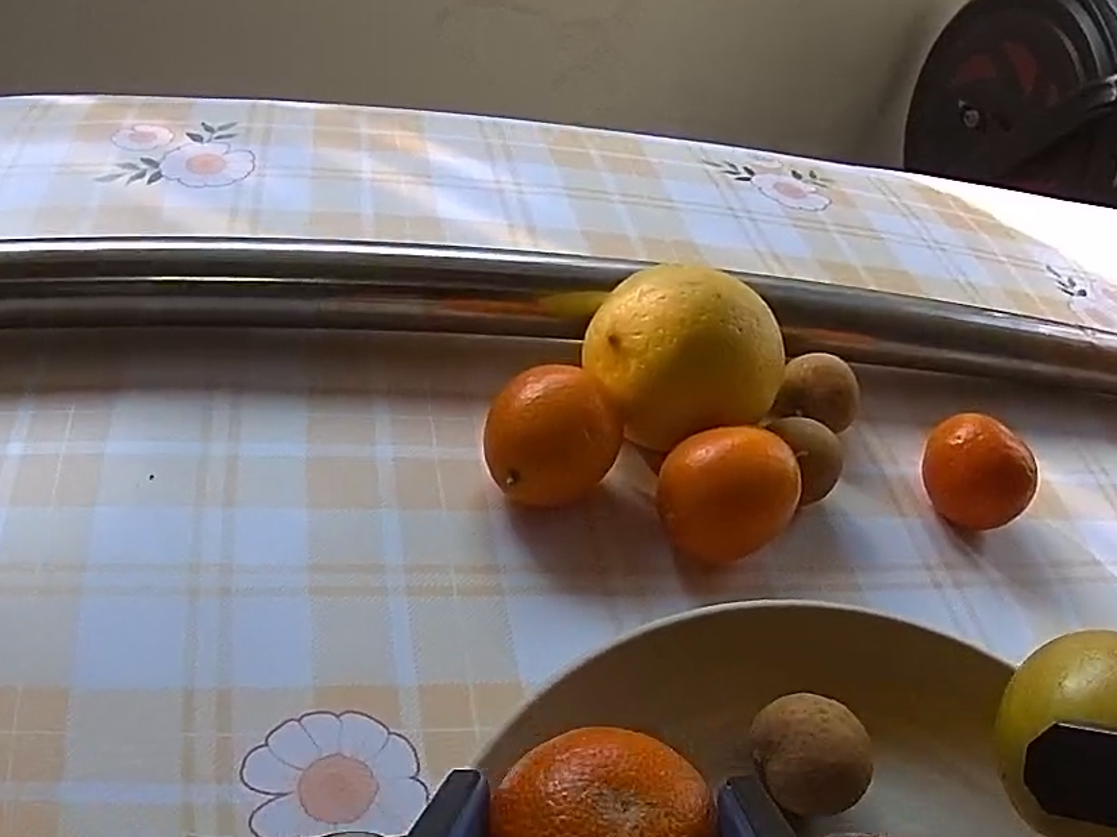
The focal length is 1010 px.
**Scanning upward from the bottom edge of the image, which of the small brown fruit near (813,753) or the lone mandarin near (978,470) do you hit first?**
The small brown fruit.

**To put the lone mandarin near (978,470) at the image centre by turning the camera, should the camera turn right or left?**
Right.

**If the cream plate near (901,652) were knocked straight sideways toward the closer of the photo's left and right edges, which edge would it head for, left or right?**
Right.

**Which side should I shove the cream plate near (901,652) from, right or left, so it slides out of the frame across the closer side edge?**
Left.

